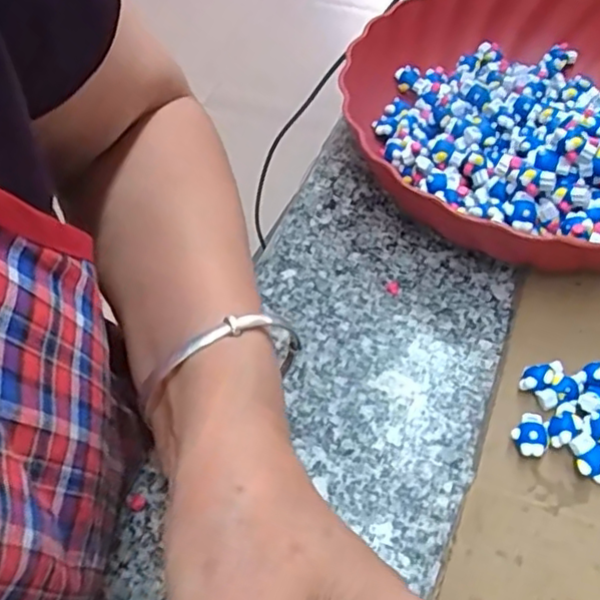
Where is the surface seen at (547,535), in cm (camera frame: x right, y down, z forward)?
(10.4, 9.9, 24.4)

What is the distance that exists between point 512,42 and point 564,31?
3.9 centimetres

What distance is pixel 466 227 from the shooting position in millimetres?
302

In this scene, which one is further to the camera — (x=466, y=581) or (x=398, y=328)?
(x=398, y=328)

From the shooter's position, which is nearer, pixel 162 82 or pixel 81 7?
pixel 81 7

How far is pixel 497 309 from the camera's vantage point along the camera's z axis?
0.323 metres

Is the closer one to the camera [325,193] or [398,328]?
[398,328]

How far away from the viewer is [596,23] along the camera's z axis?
440mm

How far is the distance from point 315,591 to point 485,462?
139 millimetres

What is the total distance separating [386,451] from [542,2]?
355mm

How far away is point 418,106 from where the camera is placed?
40.8 centimetres

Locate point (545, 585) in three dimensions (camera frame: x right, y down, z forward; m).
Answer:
(0.099, 0.115, 0.231)

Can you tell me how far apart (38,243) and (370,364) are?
16.6cm

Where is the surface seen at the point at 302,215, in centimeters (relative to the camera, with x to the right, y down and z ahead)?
(0.2, -4.9, 37.1)

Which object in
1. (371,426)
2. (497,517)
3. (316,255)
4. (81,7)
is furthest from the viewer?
(316,255)

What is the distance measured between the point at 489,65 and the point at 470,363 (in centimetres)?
22.8

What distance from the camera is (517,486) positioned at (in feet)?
0.849

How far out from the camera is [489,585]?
234 mm

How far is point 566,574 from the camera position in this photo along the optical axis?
9.20 inches

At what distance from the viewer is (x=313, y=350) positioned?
0.312 metres

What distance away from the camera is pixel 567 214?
30.5 cm

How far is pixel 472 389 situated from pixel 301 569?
16.4cm

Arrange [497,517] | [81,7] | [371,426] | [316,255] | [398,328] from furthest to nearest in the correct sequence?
[316,255] → [398,328] → [371,426] → [497,517] → [81,7]
